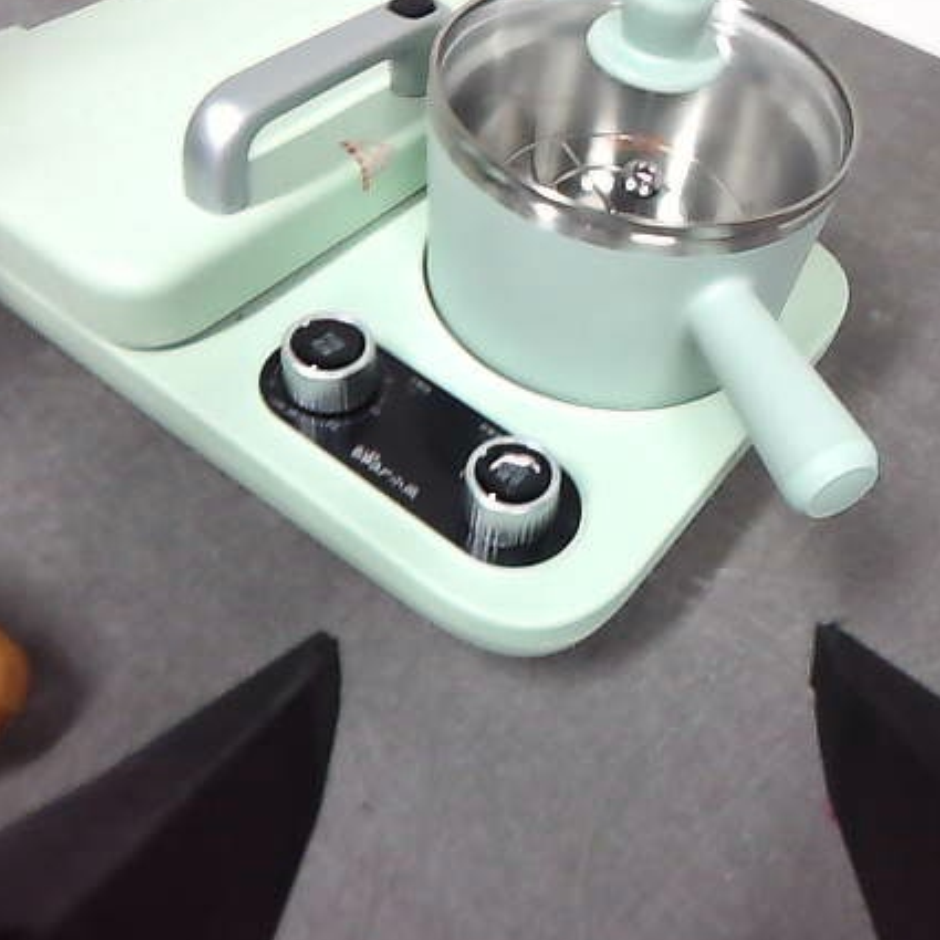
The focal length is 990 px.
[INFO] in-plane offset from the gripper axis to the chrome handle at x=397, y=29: left: 7 centimeters, up: 7 centimeters
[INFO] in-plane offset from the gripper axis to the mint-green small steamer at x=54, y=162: left: 20 centimeters, up: 3 centimeters
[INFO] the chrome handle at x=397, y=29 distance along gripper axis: 33 centimeters
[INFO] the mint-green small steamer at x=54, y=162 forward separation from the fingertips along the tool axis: 29 centimeters
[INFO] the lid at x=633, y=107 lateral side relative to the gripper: right
